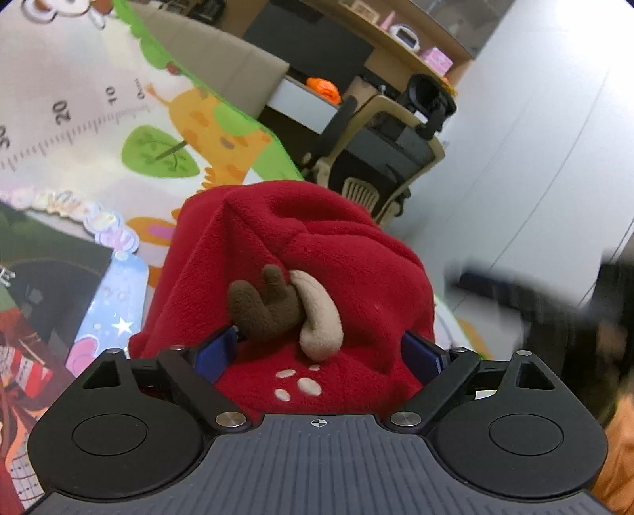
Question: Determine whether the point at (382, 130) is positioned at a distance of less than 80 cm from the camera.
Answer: No

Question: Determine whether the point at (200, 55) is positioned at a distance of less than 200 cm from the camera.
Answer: Yes

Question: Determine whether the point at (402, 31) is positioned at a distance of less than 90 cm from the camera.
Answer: No

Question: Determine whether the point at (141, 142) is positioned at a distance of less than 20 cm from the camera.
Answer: No

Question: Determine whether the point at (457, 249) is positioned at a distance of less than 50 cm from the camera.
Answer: No

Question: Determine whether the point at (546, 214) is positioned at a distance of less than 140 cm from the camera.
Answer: Yes

